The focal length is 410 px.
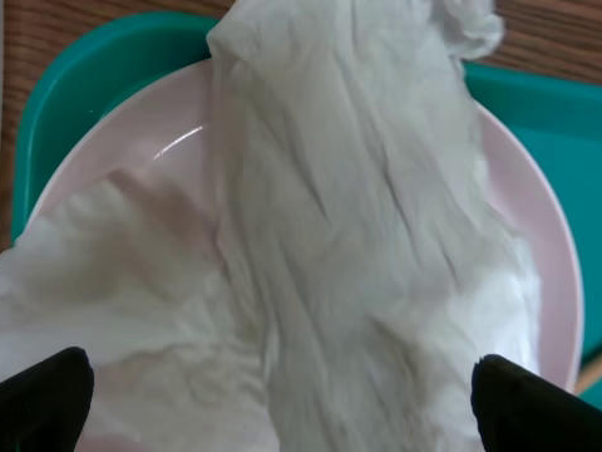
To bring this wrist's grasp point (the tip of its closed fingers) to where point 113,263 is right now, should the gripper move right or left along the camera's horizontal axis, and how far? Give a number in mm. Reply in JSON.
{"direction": "left", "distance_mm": 56}

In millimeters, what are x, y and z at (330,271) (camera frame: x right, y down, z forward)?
(9, 13, 120)

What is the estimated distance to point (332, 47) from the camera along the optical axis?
11.1 cm

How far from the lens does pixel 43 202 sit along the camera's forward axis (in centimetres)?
11.8

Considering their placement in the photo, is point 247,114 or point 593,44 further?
point 593,44

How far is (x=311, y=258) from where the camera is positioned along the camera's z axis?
0.12 m

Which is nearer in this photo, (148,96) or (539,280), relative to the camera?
(148,96)

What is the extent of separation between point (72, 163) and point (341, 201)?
0.08 m

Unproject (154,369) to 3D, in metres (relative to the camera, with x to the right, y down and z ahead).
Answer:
(-0.050, 0.049, 0.136)

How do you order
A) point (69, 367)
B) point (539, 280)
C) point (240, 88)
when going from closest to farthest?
point (69, 367) → point (240, 88) → point (539, 280)

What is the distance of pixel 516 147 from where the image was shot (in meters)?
0.13

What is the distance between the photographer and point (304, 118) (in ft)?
0.37

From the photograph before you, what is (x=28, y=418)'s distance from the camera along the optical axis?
0.231 ft

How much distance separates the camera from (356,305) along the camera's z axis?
4.74 inches

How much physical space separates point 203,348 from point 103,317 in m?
0.03

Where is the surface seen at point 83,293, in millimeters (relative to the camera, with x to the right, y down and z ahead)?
(-69, 21, 127)

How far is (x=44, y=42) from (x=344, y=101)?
0.10 m

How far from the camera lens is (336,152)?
0.374 feet

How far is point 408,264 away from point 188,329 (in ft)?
0.25

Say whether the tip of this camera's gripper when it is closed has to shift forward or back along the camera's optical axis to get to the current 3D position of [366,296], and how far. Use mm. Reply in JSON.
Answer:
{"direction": "forward", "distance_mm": 25}

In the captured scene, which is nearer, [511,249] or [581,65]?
[511,249]

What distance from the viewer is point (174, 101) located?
0.407 feet

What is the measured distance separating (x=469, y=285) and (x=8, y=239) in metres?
0.16

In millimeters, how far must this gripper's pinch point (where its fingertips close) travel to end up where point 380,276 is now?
41

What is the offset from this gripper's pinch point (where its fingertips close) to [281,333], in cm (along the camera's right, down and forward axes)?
(-0.2, 0.0, 3.3)

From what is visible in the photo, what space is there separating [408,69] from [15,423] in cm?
11.9

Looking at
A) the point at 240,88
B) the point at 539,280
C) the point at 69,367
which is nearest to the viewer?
the point at 69,367
